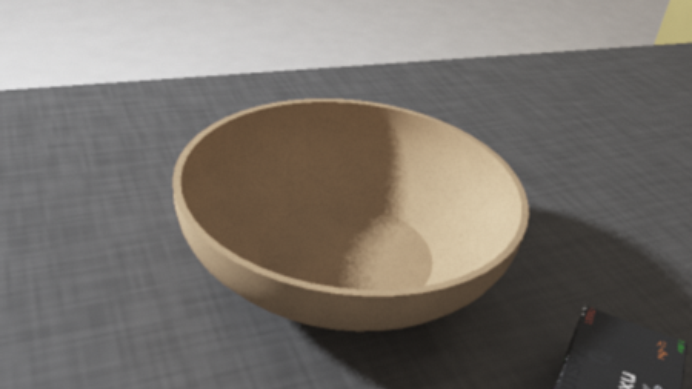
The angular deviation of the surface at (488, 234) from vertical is 42°.
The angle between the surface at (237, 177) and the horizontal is 46°.
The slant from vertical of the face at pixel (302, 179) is 56°.
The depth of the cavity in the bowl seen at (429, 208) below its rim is 2.1 inches.
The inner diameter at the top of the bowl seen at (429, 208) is 7.3 inches.
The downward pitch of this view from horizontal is 33°.
